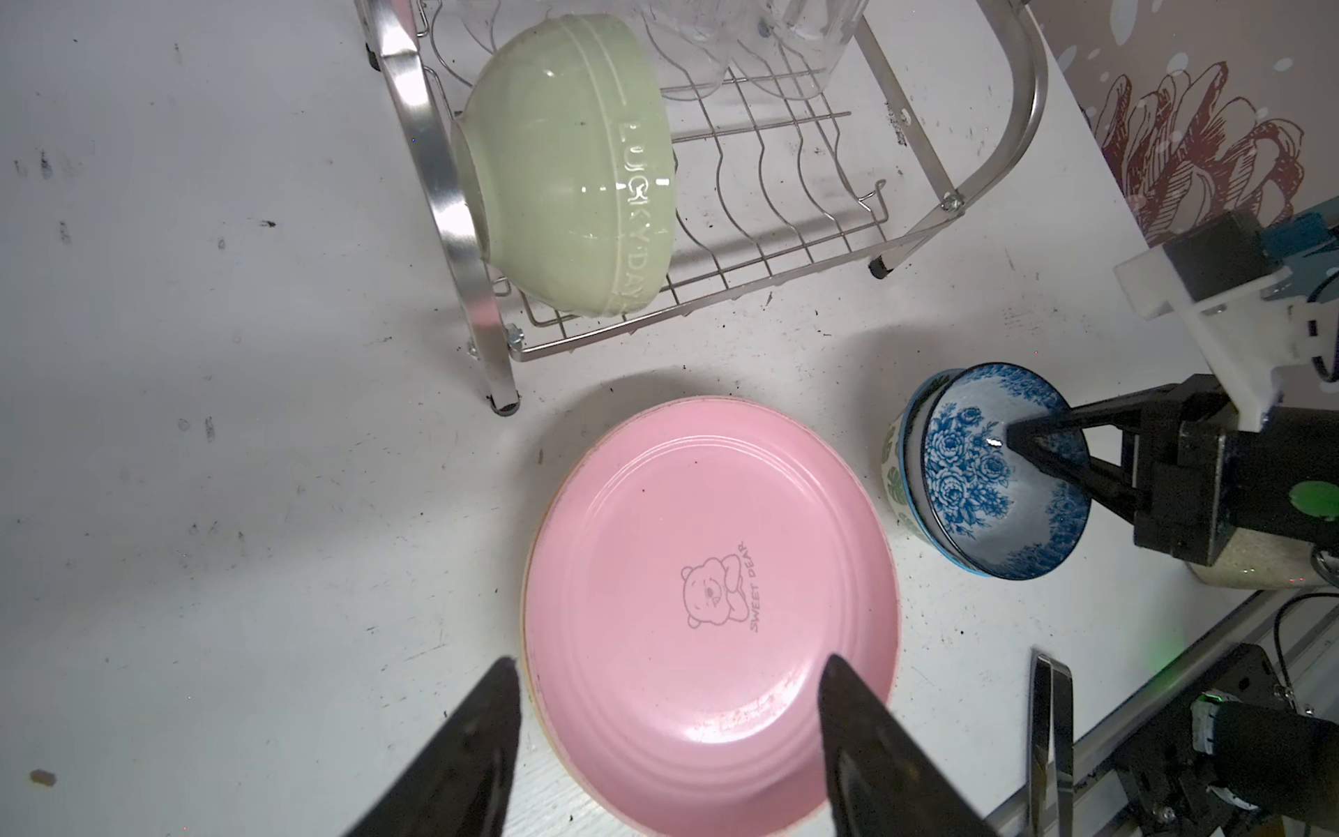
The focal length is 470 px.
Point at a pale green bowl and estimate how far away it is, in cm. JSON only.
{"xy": [558, 166], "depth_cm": 16.9}
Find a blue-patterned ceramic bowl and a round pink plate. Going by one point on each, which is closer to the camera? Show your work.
Blue-patterned ceramic bowl: pixel (963, 464), depth ~ 31.6 cm
Round pink plate: pixel (696, 508), depth ~ 27.3 cm
Depths: 27.3 < 31.6
Closer: round pink plate
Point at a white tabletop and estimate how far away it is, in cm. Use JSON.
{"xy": [182, 363], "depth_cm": 23.6}
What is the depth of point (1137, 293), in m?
0.238
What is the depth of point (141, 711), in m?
0.202
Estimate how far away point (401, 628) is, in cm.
23.5
